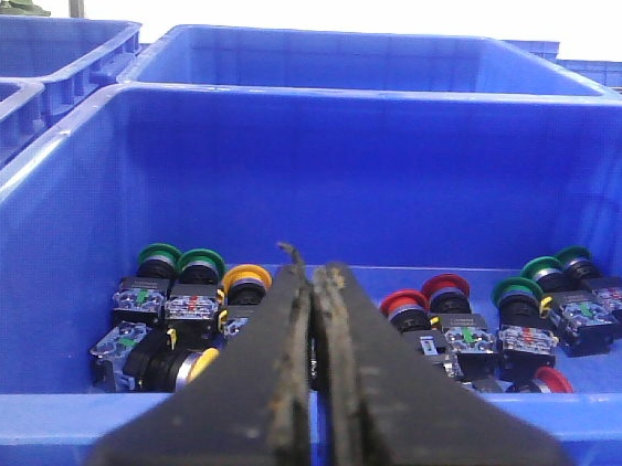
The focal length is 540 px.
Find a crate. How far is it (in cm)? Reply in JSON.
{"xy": [223, 56], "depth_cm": 73.2}
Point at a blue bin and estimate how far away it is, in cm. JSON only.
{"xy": [408, 187], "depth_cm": 45.0}
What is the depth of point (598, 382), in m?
0.371
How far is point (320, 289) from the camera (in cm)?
11.3
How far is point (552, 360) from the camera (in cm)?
35.8
